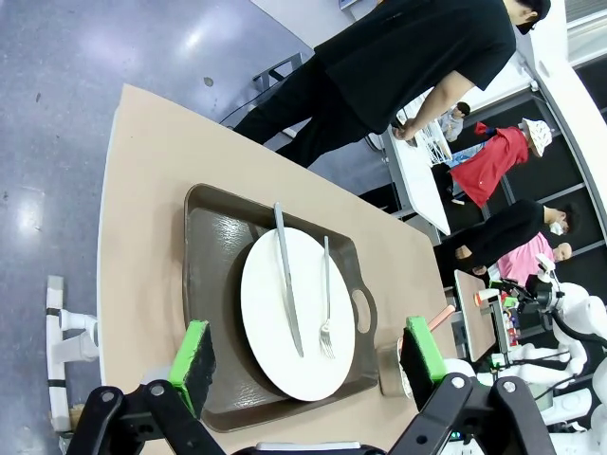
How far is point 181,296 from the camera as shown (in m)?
0.361

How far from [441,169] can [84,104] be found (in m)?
2.058

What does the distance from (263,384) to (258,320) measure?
3.24 inches

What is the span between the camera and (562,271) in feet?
11.990

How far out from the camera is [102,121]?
1267mm

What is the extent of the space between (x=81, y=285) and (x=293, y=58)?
2021mm

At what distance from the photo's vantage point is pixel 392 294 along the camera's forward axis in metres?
0.802

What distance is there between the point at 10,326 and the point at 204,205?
0.939 meters

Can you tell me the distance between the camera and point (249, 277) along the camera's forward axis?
42.1 centimetres

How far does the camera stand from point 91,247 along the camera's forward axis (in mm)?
1092

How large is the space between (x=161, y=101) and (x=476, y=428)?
481mm

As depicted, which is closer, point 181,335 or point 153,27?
point 181,335

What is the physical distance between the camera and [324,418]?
470 mm

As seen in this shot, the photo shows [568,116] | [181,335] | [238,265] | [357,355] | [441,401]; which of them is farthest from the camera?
[568,116]

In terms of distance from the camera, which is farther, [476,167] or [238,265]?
[476,167]

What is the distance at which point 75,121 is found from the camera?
3.784ft

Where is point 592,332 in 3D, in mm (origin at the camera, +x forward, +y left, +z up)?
(644, -761, -262)

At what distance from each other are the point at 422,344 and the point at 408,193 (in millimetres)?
1270

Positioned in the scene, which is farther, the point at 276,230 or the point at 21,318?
the point at 21,318

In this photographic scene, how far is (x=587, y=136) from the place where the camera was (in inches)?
143.41

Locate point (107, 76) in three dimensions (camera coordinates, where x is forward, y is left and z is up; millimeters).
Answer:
(1331, 925, 742)

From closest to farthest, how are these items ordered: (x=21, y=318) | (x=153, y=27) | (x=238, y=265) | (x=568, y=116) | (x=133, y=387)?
(x=133, y=387) < (x=238, y=265) < (x=21, y=318) < (x=153, y=27) < (x=568, y=116)

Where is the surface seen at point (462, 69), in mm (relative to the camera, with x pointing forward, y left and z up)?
(937, -513, 524)
